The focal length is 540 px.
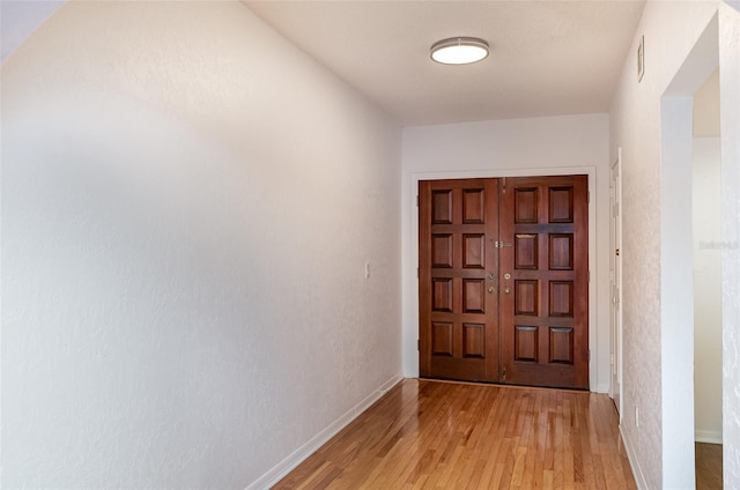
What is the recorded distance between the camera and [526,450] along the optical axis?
3.48 meters

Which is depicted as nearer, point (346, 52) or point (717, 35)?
point (717, 35)

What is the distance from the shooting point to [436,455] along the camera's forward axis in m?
3.39

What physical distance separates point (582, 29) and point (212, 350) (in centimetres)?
262

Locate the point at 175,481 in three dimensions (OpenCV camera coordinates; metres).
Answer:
(-0.81, 0.98, 2.23)

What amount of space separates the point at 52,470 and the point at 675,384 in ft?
7.76

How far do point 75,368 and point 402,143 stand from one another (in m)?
4.18

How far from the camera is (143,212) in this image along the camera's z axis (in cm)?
209

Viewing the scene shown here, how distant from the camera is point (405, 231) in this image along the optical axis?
5469 mm

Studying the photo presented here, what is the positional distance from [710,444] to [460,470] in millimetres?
1902

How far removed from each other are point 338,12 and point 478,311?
10.9 ft

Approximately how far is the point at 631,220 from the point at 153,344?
273cm

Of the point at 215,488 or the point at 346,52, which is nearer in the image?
the point at 215,488

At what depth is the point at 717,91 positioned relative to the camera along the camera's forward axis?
320 cm

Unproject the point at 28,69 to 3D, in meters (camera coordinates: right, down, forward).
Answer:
(-1.03, -0.53, 1.62)

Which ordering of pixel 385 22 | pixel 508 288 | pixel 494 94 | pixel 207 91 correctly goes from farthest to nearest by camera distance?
pixel 508 288 → pixel 494 94 → pixel 385 22 → pixel 207 91

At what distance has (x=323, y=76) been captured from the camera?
3656mm

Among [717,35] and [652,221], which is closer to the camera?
[717,35]

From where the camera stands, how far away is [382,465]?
325 cm

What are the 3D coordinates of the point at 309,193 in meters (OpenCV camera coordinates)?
(-0.39, -0.33, 3.46)

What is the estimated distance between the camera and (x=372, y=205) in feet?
15.2

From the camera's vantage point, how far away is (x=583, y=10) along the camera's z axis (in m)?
2.78

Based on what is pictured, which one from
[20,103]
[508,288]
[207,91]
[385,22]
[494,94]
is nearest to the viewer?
[20,103]
